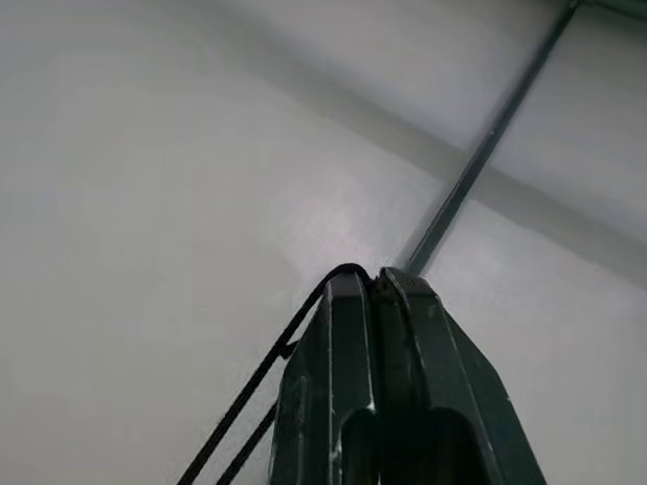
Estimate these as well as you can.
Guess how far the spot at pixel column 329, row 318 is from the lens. Its depth is about 2.9 in.
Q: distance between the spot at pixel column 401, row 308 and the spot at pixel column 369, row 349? 0.4 in
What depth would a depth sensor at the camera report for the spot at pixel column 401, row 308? About 2.9 in from the camera.
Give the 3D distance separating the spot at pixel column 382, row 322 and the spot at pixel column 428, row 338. Somewhere around 0.4 in.
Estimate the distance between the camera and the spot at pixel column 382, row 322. I'd estimate 2.9 in.
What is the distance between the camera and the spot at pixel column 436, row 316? 2.8 in or so.
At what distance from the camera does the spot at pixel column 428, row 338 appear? I'd say 2.6 in.
